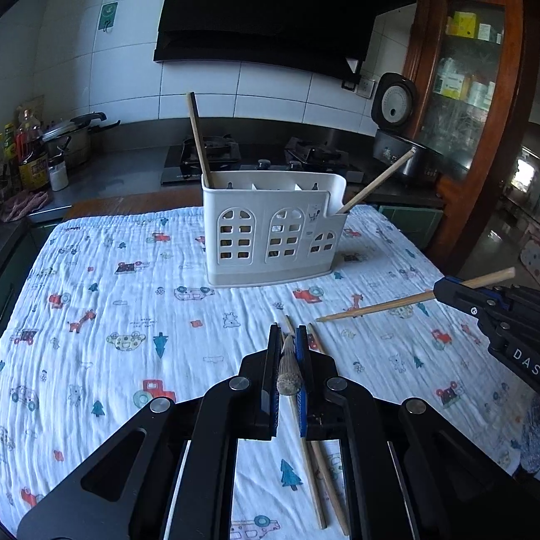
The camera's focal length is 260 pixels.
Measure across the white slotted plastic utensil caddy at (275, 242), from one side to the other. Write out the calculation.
Physical span: about 15.6 cm
Opposite edges: (274, 170), (276, 282)
Span in pixels = sqrt((276 - 274)^2 + (282 - 170)^2) = 112 px
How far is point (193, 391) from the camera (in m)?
0.22
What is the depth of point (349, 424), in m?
0.06
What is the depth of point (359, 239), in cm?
50.7
